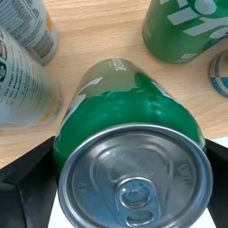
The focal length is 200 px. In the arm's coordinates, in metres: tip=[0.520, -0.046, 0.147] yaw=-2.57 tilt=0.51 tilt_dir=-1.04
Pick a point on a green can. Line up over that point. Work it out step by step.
Green can: pixel (131, 137)
Where the gripper would land: (123, 148)
Offset right in the picture: about -0.002 m
Offset up in the picture: about 0.005 m
Picture right, in the arm's axes = (cos(yaw), sin(yaw)) = (cos(-2.57), sin(-2.57)) = (-0.841, -0.541)
Picture up, in the arm's axes = (-sin(yaw), cos(yaw)) = (0.541, -0.841)
Move = offset right * picture right + offset up * picture up = -0.002 * (-0.841, -0.541) + 0.005 * (0.541, -0.841) = (0.004, -0.003) m
New position = tip + move = (0.520, -0.046) + (0.004, -0.003) = (0.524, -0.049) m
Distance to move = sqrt(0.004^2 + (-0.003)^2) = 0.005 m
Lined up before the move (within 0.02 m)? 0.005 < 0.02, so yes
